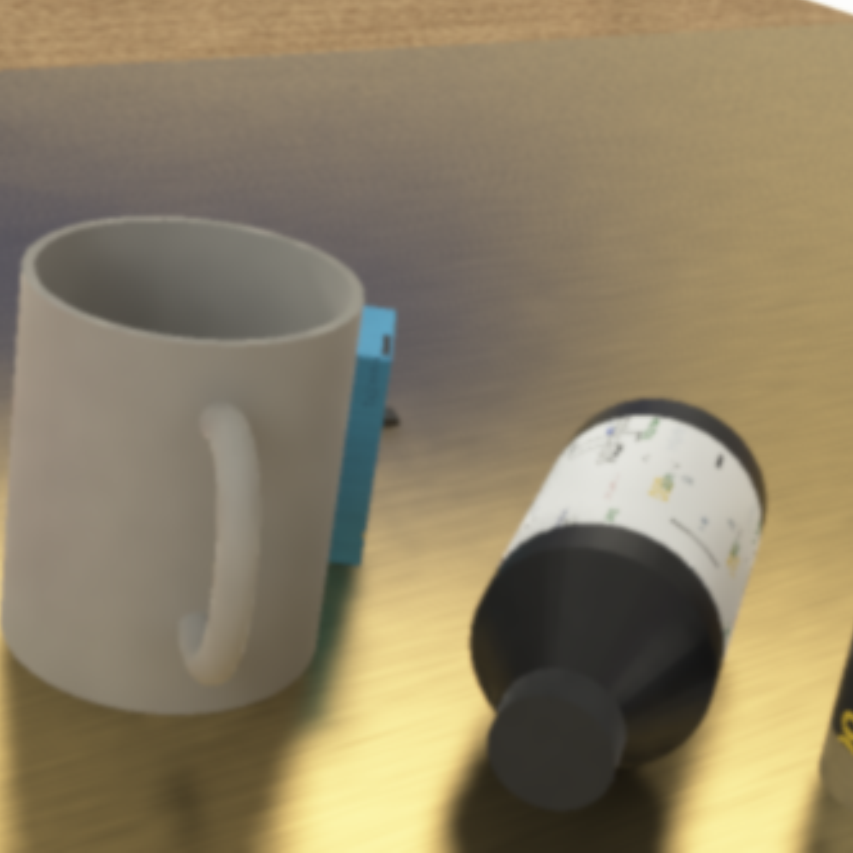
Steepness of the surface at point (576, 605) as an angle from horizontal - 33 degrees
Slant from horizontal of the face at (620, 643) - 39 degrees
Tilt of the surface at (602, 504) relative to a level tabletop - 14 degrees
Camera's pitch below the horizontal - 25 degrees
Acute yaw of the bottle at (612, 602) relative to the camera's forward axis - 12 degrees
